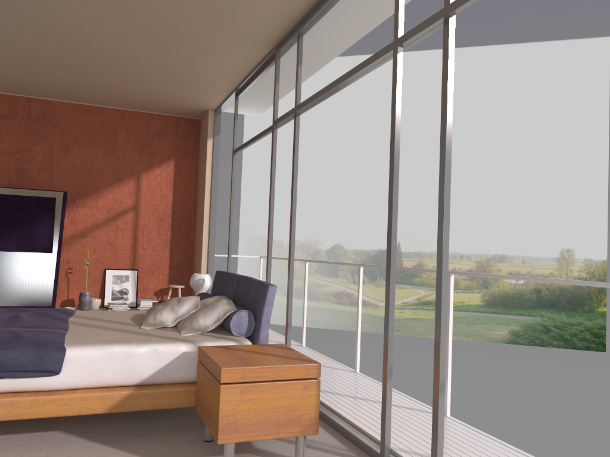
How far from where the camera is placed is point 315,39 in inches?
194

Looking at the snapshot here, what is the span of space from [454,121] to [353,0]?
20.1 meters

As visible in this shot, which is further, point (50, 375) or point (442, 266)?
point (50, 375)

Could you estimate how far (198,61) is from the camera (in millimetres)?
5633

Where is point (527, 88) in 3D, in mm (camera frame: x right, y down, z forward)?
(9361, -5902, 22225)

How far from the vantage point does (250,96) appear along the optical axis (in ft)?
22.5

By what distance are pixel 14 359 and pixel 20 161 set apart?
5.05m

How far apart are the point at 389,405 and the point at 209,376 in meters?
1.01

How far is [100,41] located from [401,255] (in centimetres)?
1952

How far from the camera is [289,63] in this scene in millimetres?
5603

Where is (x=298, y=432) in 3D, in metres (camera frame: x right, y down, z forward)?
(-0.04, 1.11, 2.85)

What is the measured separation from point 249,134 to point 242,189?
2716mm

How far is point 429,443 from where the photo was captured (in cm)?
313

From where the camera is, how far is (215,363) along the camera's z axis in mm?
2819

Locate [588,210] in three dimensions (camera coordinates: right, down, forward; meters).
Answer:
(11.43, -0.73, 21.27)

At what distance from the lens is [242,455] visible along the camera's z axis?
9.90ft

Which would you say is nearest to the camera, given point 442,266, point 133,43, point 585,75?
point 442,266

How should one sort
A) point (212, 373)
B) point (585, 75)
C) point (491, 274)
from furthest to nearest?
point (585, 75)
point (491, 274)
point (212, 373)

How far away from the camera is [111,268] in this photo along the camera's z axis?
758cm

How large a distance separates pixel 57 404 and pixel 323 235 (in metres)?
21.7

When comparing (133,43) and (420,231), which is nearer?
(133,43)

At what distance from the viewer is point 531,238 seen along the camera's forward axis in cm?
2186

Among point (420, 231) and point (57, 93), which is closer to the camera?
point (57, 93)
